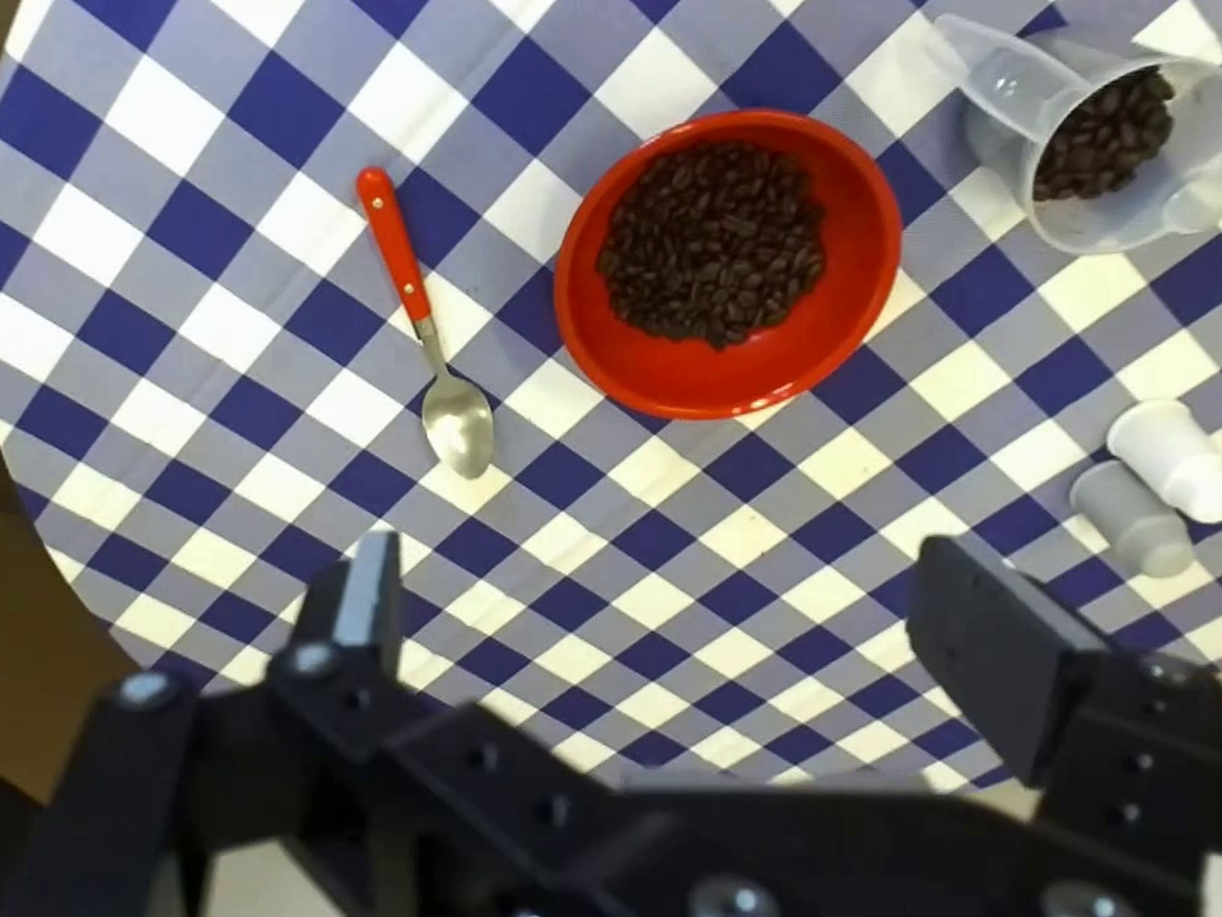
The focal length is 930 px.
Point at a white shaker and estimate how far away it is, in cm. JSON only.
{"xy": [1176, 460], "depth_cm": 51.6}
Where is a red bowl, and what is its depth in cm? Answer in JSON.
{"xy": [853, 319], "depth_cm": 46.5}
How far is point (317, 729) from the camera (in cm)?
10.3
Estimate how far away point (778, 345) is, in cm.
49.6
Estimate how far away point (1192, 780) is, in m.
0.091
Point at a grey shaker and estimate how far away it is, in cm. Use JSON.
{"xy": [1130, 515], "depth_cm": 53.6}
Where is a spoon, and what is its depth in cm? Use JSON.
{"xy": [439, 364], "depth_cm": 53.1}
